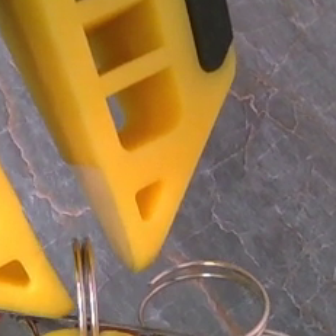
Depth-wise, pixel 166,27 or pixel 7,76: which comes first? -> pixel 166,27
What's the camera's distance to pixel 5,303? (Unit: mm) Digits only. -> 85
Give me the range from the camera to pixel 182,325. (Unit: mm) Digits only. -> 258
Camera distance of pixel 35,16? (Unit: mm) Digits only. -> 80
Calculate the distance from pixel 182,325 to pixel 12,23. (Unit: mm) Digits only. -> 189
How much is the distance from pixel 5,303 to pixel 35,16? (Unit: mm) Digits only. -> 43
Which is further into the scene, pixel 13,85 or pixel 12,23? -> pixel 13,85
